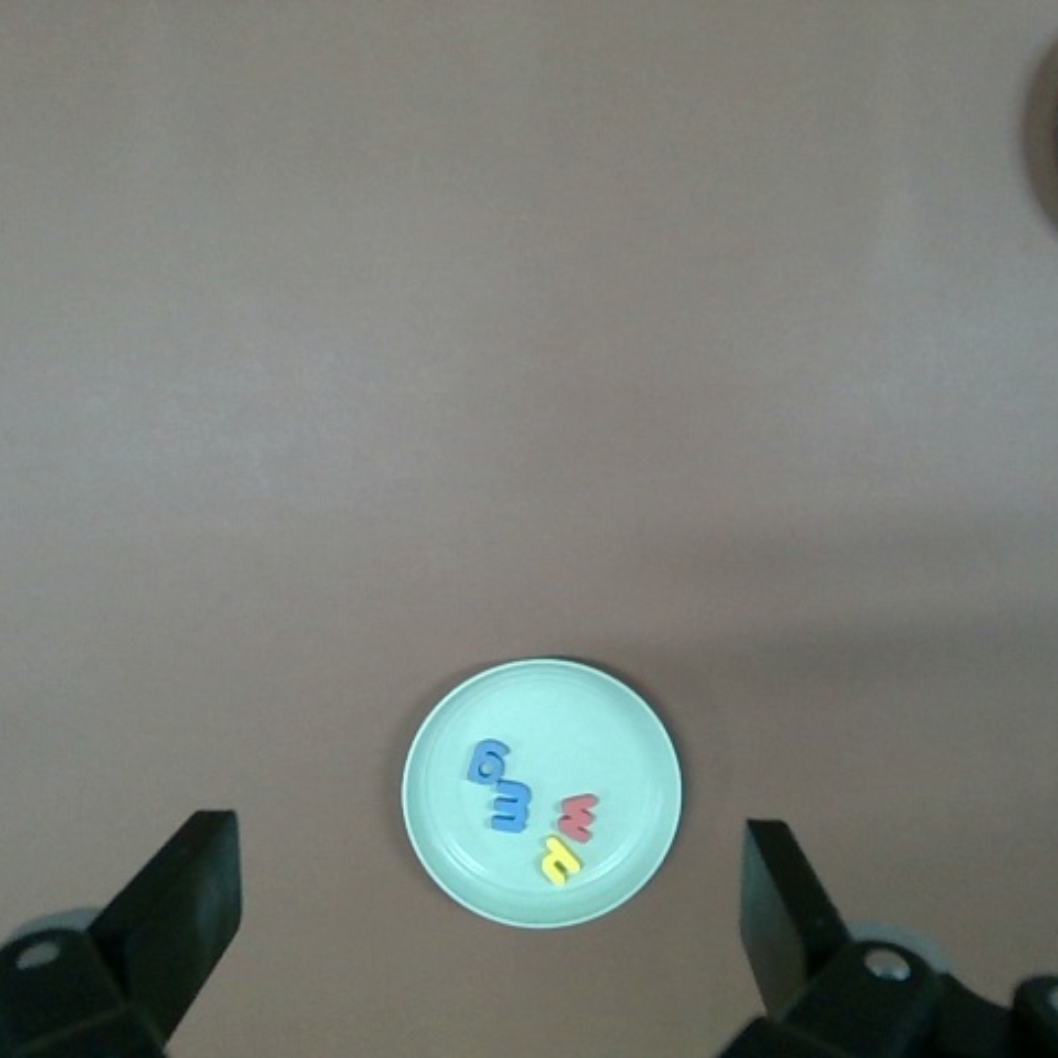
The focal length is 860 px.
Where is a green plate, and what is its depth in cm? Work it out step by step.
Position in the image: (616, 717)
Edge pixels: (402, 794), (682, 794)
Size in the image = 682 - 402 = 280 px
Physical size ~ 20.1 cm
Depth = focal length * physical size / size in the image = 860 * 20.1 / 280 = 61.7 cm
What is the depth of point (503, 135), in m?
0.597
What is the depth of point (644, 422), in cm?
61.6
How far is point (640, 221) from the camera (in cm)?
60.4
